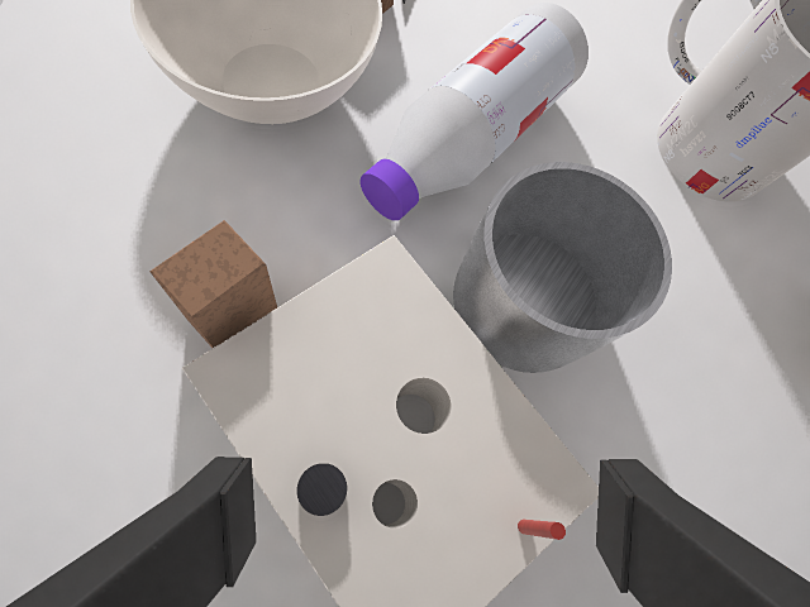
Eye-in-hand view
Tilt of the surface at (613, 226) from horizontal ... 89°
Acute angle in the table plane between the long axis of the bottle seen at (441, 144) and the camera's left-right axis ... 48°
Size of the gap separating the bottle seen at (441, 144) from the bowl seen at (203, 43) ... 0.030m
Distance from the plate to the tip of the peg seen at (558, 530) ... 0.035m
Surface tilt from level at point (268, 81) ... 0°
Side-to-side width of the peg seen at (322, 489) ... 0.019m
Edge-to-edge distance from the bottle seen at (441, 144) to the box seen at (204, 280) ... 0.074m
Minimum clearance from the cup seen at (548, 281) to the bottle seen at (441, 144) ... 0.026m
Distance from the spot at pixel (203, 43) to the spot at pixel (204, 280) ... 0.178m
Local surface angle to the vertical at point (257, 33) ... 44°
